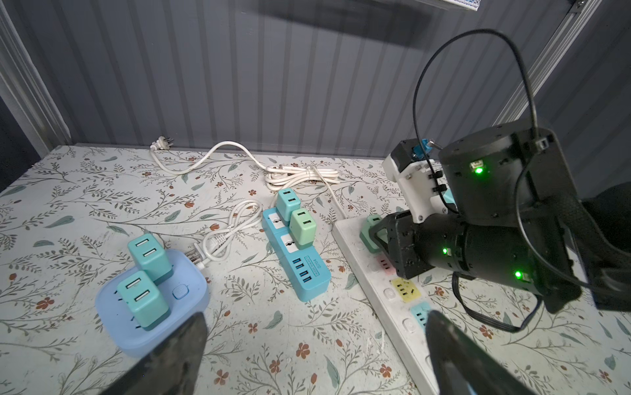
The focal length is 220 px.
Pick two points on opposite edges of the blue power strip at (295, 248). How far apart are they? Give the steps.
Physical size ≈ 15.9 cm
Edge pixels: (274, 207), (319, 294)
Size in pixels = √((319 − 274)² + (294 − 207)²) = 98 px
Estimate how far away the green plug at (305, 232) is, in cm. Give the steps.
Physical size ≈ 5.7 cm
Edge pixels: (295, 210), (311, 245)
Size in pixels = √((311 − 295)² + (245 − 210)²) = 38 px
Depth = focal length × physical size ÷ size in pixels = 220 × 5.7 ÷ 38 = 33.0 cm
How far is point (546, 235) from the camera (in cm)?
16.1
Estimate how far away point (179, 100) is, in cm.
50.8
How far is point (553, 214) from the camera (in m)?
0.155
